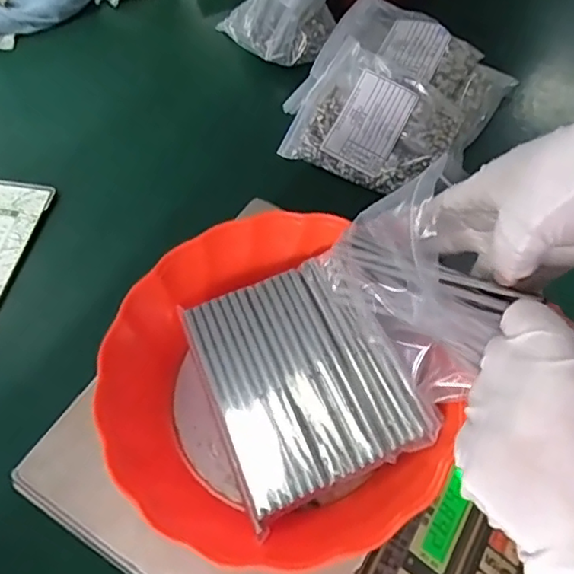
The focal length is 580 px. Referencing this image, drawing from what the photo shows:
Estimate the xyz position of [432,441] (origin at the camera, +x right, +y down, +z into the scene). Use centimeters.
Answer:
(8.4, 8.8, 33.3)

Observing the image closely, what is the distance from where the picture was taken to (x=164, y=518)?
31.5 cm

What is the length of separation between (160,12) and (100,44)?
0.326 ft

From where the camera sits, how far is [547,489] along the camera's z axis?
22.7 cm

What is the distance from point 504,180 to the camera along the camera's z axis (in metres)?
0.263

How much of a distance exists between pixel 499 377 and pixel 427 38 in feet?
1.584

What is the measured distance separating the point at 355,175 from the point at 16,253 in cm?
34.1

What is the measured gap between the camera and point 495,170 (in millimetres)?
273

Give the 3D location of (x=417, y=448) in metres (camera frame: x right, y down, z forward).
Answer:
(0.076, 0.092, 0.337)

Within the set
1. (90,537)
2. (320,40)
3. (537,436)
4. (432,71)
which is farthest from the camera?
(320,40)

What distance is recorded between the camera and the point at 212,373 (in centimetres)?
36.5

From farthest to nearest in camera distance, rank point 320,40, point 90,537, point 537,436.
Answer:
1. point 320,40
2. point 90,537
3. point 537,436

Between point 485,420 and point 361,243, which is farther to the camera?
point 361,243

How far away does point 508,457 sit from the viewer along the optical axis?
9.12 inches

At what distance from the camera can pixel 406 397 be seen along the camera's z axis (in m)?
0.339

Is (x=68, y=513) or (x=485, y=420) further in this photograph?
(x=68, y=513)

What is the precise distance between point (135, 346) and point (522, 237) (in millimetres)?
237

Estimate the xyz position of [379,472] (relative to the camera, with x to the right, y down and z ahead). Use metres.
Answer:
(0.055, 0.107, 0.342)

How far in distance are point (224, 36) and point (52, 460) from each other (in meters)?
0.571

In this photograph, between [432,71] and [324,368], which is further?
[432,71]

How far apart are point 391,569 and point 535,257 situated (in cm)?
21.1

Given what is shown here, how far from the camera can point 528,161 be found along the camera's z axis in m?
0.258

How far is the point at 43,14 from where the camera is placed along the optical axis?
28.38 inches
